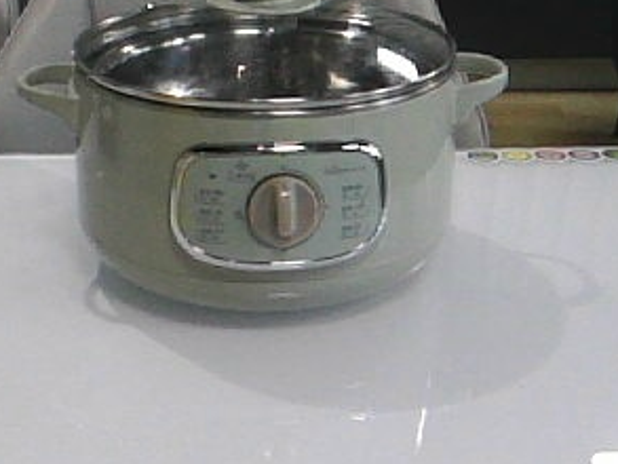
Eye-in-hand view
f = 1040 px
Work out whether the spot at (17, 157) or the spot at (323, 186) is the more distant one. the spot at (17, 157)
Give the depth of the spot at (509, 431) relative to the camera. roughly 53.2 cm
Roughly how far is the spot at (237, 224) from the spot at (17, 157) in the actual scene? roughly 36.2 cm
